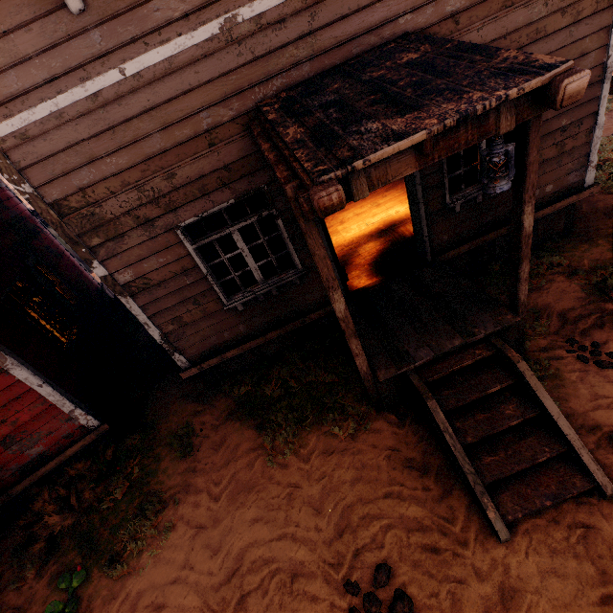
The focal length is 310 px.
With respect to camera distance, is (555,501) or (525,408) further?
(525,408)

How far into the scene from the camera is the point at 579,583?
9.23ft

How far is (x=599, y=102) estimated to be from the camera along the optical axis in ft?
15.4

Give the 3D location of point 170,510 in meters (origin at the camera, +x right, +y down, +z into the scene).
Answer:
(-2.00, 3.00, 4.49)

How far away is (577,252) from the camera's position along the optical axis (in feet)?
18.7

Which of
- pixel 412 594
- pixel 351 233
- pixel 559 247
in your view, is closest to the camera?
pixel 412 594

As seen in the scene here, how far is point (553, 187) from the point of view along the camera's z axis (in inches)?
211

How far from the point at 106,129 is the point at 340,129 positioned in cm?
285

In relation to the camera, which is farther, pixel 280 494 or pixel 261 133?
pixel 280 494

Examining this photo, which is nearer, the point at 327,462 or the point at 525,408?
the point at 525,408

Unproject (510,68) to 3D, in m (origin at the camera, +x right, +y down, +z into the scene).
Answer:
(1.60, -1.87, 2.41)

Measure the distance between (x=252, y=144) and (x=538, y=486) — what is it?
17.1 feet

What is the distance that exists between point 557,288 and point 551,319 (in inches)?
29.5

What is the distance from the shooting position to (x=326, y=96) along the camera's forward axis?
10.4 ft

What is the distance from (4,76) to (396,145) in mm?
4078

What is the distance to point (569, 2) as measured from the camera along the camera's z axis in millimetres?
3914

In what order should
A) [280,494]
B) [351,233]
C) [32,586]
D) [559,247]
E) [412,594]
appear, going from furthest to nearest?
1. [351,233]
2. [559,247]
3. [32,586]
4. [280,494]
5. [412,594]

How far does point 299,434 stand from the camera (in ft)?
15.3

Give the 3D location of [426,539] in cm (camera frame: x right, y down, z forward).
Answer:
(134, 260, 342)

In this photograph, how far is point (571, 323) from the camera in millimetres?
4766

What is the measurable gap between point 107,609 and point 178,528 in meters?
1.07

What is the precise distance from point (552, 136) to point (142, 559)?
8619mm

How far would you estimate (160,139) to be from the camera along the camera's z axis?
3742 millimetres
